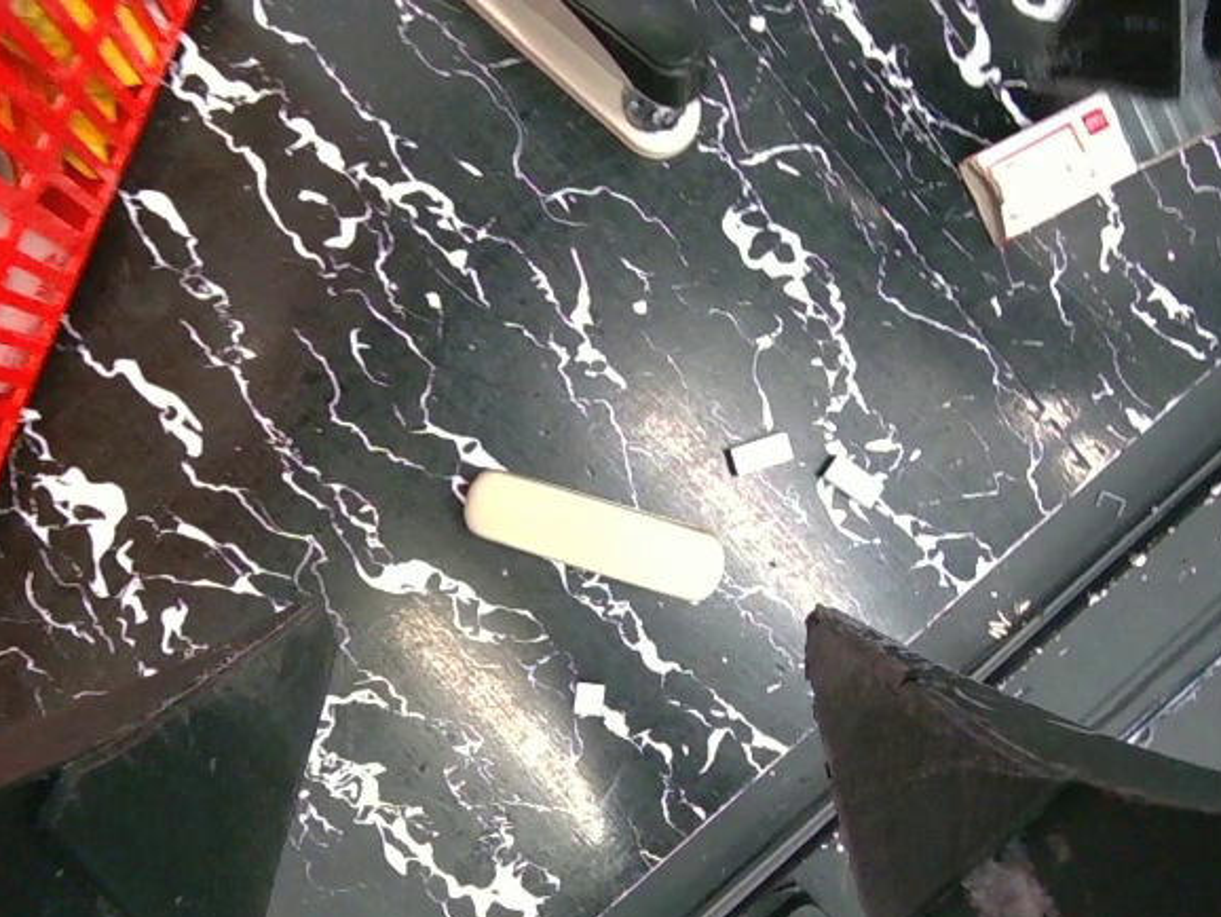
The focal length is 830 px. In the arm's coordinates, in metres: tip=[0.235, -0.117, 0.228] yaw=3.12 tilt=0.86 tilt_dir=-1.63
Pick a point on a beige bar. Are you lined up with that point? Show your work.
Beige bar: at (592, 535)
Going straight down, the gripper lands at: (544, 560)
Error right in the image ≈ 0.019 m
Error up in the image ≈ 0.010 m
Image right, in the arm's axes = (cos(yaw), sin(yaw)) = (cos(3.12), sin(3.12)) = (-1.000, 0.022)
Image up, in the arm's axes = (-sin(yaw), cos(yaw)) = (-0.022, -1.000)
Move = error right · image right + error up · image up = 0.019 · (-1.000, 0.022) + 0.010 · (-0.022, -1.000) = (-0.019, -0.010) m
New position = tip + move = (0.235, -0.117) + (-0.019, -0.010) = (0.216, -0.127) m
Distance to move = √((-0.019)² + (-0.010)²) = 0.021 m
Lined up (within 0.02 m)? 0.021 ≥ 0.02, so no
